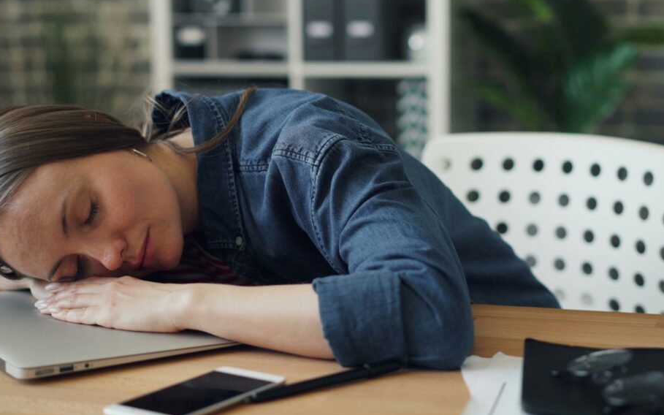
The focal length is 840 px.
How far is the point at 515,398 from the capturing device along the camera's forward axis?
0.74 metres

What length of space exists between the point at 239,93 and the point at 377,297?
479 mm

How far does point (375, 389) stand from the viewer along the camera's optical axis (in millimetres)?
785

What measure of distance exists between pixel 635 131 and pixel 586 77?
1.72 ft

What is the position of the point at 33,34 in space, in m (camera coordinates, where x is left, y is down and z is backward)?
(1.22, -0.70, -3.44)

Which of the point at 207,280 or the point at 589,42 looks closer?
the point at 207,280

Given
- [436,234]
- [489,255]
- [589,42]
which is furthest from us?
[589,42]

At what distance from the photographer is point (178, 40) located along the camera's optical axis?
9.37 ft

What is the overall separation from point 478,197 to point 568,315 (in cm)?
60

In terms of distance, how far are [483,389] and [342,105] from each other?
0.51 metres

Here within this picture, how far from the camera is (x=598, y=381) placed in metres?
0.70

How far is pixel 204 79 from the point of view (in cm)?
291

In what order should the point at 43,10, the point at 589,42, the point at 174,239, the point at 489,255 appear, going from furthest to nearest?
the point at 43,10 → the point at 589,42 → the point at 489,255 → the point at 174,239

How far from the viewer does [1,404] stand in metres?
0.78

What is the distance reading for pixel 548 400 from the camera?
2.21 feet

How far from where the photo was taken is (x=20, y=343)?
2.96 ft

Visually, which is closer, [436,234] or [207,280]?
[436,234]

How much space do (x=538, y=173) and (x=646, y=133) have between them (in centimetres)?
145

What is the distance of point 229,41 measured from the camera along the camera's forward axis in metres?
2.95

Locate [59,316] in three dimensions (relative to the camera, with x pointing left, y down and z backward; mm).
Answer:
(327, 131, -1015)

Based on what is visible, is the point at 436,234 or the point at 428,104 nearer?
the point at 436,234

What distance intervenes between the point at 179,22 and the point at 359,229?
2.09 meters

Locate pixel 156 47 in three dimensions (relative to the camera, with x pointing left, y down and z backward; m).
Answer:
(0.59, -0.54, -2.84)
